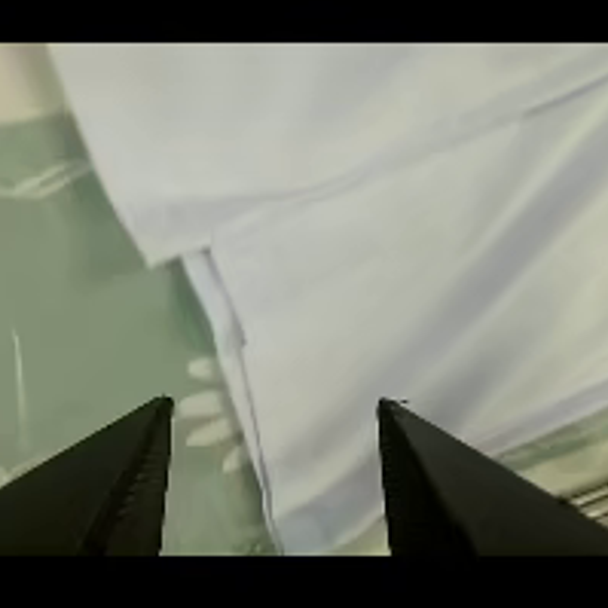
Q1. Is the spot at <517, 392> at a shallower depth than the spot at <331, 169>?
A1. No

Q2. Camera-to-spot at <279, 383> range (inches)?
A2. Approximately 11.4 inches

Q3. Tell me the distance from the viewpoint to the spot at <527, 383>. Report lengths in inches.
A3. Approximately 14.6 inches

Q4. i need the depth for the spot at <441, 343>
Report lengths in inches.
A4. Approximately 12.5 inches

